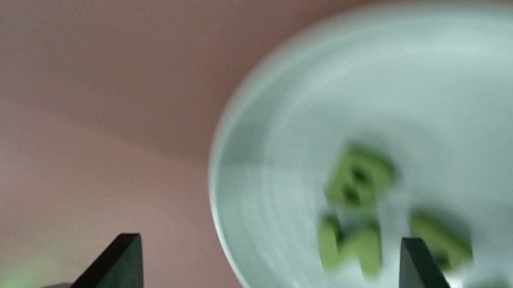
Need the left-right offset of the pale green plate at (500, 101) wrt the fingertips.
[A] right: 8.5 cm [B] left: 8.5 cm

[A]

